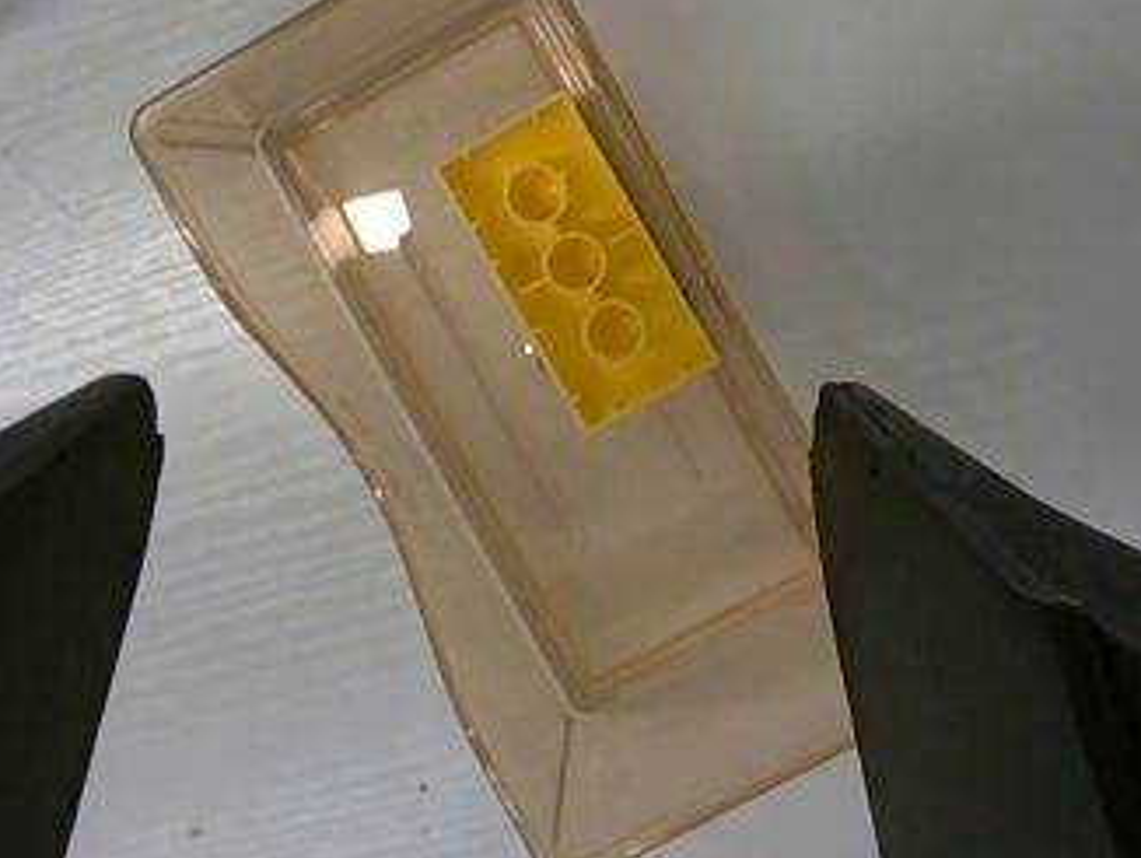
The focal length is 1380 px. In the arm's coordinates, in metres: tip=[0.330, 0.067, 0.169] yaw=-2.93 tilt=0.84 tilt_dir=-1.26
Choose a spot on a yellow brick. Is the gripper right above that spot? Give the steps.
Yellow brick: pixel (579, 264)
Spot straight below the gripper: (575, 308)
Offset right in the image ≈ 0.001 m
Offset up in the image ≈ 0.009 m
Image right, in the arm's axes = (cos(yaw), sin(yaw)) = (cos(-2.93), sin(-2.93)) = (-0.978, -0.210)
Image up, in the arm's axes = (-sin(yaw), cos(yaw)) = (0.210, -0.978)
Move = offset right * image right + offset up * image up = 0.001 * (-0.978, -0.210) + 0.009 * (0.210, -0.978) = (0.001, -0.009) m
Target = tip + move = (0.330, 0.067) + (0.001, -0.009) = (0.331, 0.058) m
Length of the move = sqrt(0.001^2 + (-0.009)^2) = 0.009 m
Lined up (within 0.02 m)? 0.009 < 0.02, so yes
